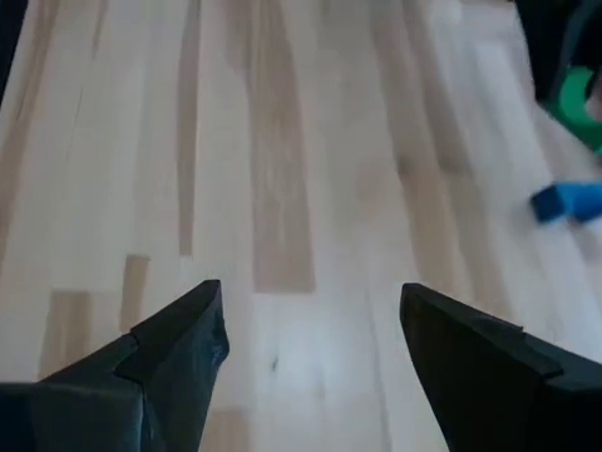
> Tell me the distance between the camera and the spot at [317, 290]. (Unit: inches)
11.8 inches
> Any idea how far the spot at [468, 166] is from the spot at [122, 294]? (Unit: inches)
12.7 inches
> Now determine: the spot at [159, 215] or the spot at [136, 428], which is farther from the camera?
the spot at [159, 215]
